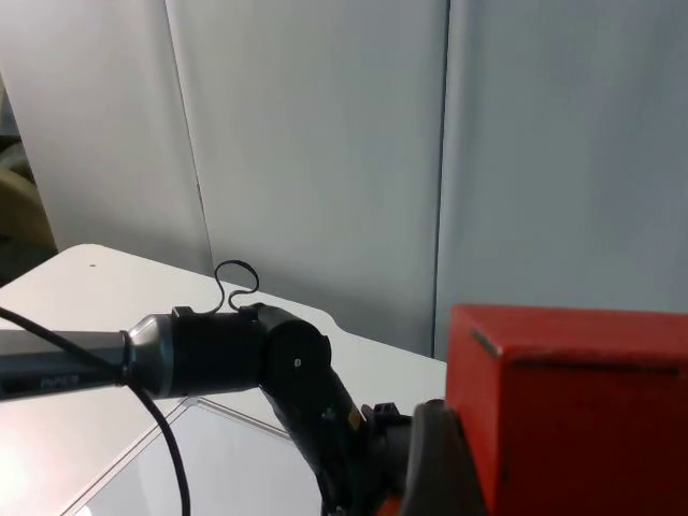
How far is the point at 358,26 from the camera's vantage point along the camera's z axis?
0.734 meters

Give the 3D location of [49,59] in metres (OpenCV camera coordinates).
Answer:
(-0.451, -0.335, 1.020)

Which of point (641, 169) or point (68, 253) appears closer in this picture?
point (641, 169)

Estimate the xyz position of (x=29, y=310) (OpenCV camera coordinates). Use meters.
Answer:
(-0.454, 0.048, 0.959)

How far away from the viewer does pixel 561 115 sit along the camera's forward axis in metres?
0.667

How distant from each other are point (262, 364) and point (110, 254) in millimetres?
735

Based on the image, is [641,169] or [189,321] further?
[641,169]

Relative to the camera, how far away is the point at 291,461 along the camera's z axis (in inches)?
27.30

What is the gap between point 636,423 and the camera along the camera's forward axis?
9.1cm

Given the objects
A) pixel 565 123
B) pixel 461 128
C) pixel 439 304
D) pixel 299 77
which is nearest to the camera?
pixel 565 123

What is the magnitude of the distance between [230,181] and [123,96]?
0.207m

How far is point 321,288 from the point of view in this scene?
978 mm

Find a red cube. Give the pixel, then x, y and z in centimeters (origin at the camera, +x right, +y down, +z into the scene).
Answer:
[569, 402], at (3.1, 1.7, 9.1)

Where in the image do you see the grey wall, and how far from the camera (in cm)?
[323,139], 83.8 cm

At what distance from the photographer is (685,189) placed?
2.116ft

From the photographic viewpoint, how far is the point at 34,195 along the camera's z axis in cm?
186.5

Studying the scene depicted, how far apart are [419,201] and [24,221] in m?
1.531

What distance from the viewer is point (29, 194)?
6.125 ft

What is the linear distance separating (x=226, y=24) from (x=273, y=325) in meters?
0.519
